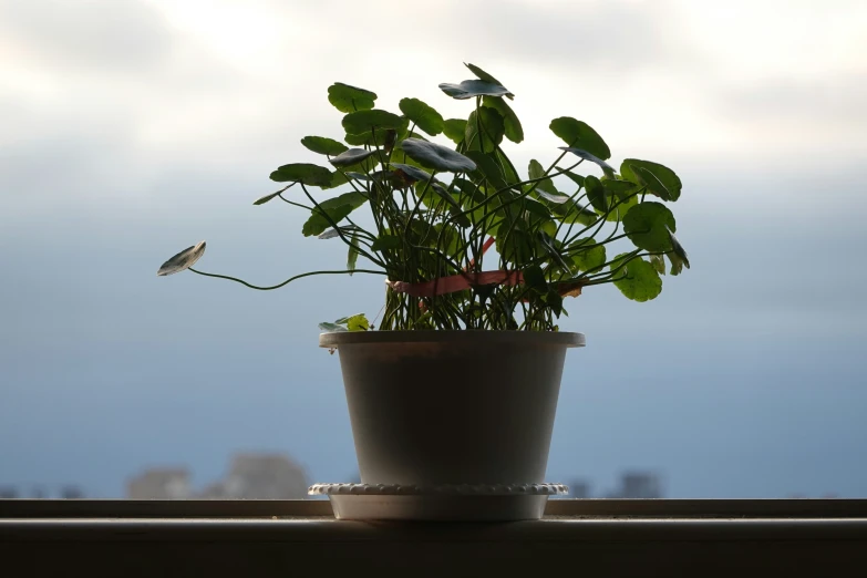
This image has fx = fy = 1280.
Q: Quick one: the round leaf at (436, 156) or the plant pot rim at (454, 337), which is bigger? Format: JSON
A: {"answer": "plant pot rim"}
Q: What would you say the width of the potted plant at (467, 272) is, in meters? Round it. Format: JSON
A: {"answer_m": 0.28}
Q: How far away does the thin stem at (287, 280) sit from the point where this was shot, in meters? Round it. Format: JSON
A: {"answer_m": 0.80}
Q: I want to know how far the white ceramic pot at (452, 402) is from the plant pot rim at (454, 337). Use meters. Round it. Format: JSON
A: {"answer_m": 0.04}
